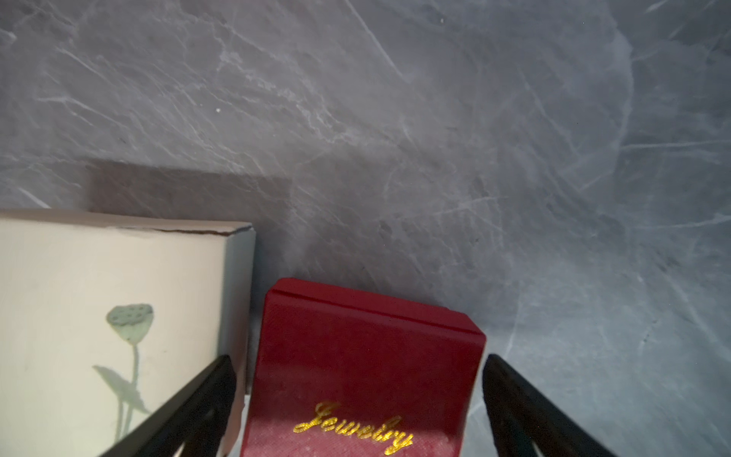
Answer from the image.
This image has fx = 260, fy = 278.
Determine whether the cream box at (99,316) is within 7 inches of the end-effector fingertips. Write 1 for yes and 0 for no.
1
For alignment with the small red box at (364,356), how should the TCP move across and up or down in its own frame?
0.1 inches right and 0.2 inches up
